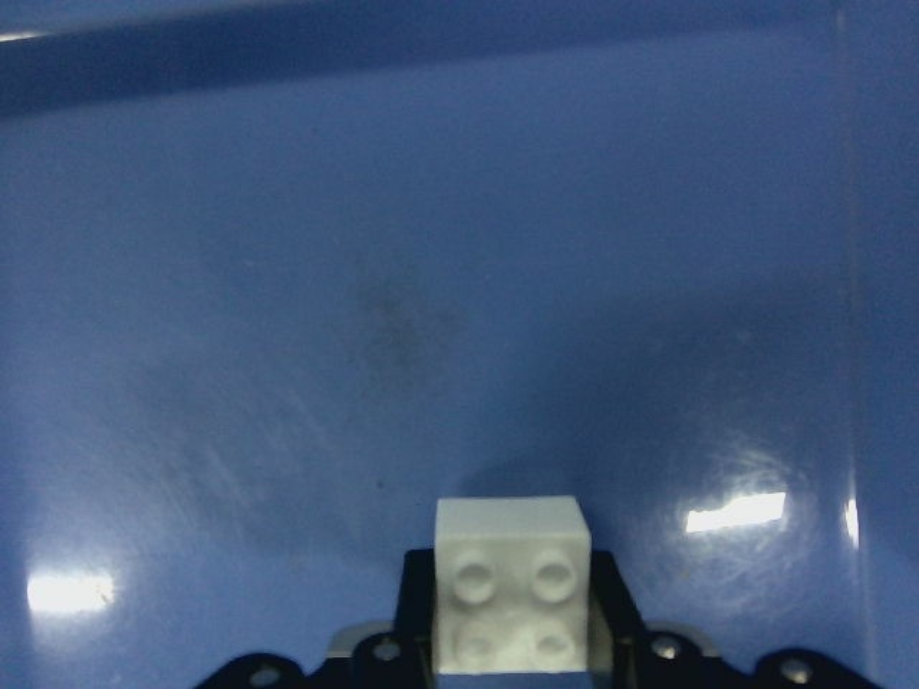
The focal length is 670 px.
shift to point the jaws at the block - left by 0.2 centimetres, then up by 1.6 centimetres
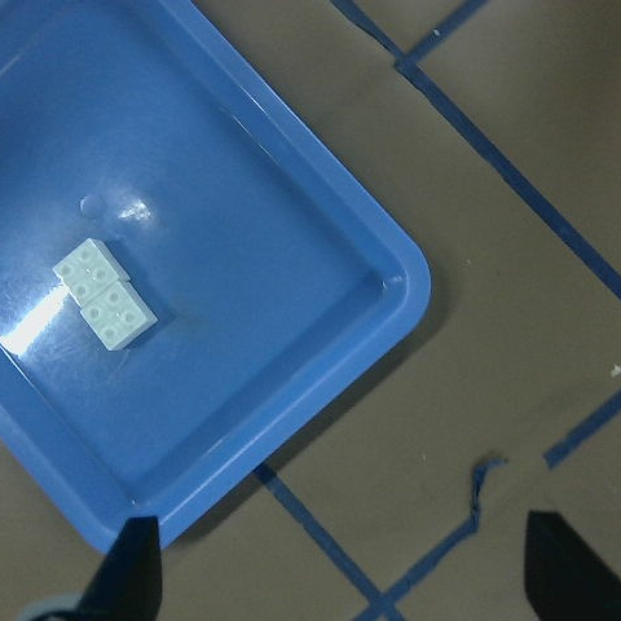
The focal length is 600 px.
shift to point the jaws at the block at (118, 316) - left by 12.3 centimetres, then up by 3.0 centimetres
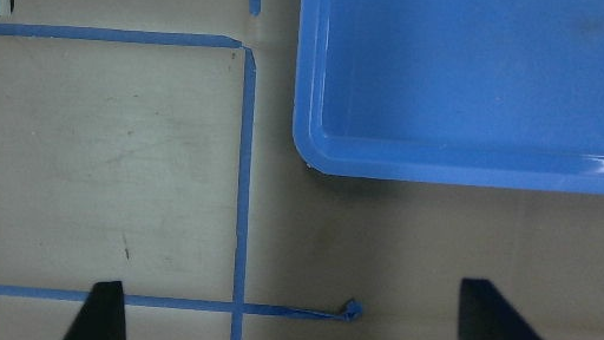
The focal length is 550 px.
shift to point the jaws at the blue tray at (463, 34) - right by 15.9 centimetres, then up by 6.9 centimetres
